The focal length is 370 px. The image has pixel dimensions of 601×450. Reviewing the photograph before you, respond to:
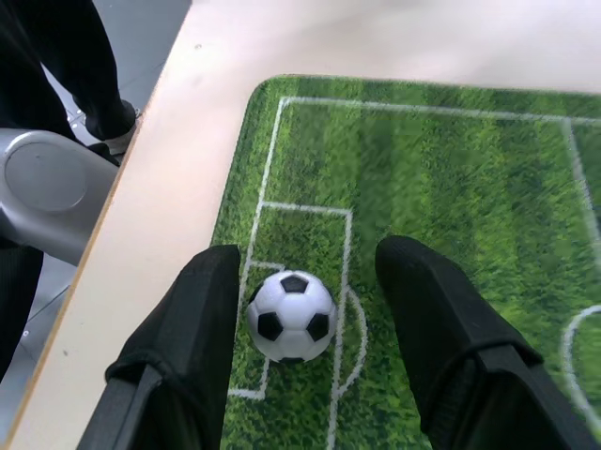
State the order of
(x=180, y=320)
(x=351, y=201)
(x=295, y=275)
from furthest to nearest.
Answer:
1. (x=351, y=201)
2. (x=295, y=275)
3. (x=180, y=320)

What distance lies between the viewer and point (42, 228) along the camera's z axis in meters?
0.286

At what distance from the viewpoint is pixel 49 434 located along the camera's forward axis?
95 mm

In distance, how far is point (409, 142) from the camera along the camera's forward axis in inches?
5.33

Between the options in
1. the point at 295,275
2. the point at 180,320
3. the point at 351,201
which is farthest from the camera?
the point at 351,201

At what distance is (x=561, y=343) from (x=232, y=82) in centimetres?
14.4

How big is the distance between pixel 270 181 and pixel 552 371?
0.323ft

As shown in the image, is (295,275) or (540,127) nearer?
(295,275)

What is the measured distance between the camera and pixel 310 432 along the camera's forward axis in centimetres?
9.1

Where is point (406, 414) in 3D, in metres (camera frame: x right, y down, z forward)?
(0.028, 0.048, 0.093)

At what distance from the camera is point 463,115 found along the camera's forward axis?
0.457 ft

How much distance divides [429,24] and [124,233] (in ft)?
0.529

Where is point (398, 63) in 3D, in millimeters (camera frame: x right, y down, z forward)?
(44, -69, 158)

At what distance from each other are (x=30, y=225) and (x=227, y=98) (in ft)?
0.739

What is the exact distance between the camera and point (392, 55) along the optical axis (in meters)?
0.160

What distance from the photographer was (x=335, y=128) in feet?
0.446

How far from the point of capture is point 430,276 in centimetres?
7.2

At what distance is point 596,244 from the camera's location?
4.43 inches

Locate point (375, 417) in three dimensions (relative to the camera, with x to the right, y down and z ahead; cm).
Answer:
(2.0, 4.9, 9.2)

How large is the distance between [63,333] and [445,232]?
0.120m

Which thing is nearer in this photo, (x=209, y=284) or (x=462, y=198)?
(x=209, y=284)

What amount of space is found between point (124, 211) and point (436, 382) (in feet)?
0.346
